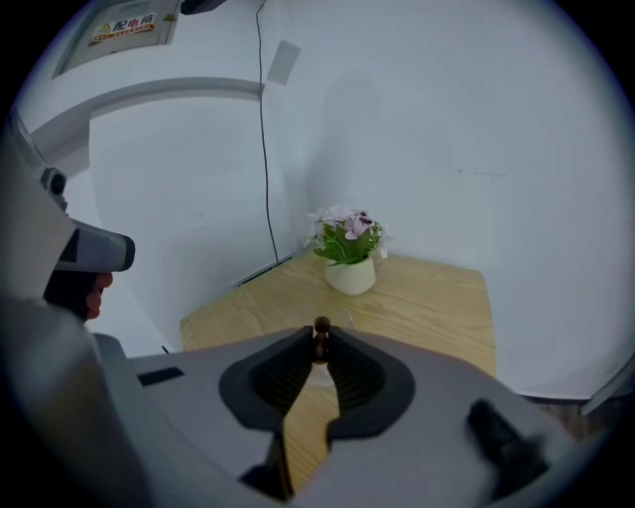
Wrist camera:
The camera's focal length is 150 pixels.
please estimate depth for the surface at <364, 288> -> I'd say 33 centimetres.
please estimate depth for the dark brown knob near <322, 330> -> I'd say 10 centimetres.
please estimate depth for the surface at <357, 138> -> I'd say 42 centimetres.
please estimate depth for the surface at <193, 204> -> I'd say 42 centimetres.
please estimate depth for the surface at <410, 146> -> I'd say 33 centimetres.
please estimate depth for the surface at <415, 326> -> I'd say 23 centimetres.
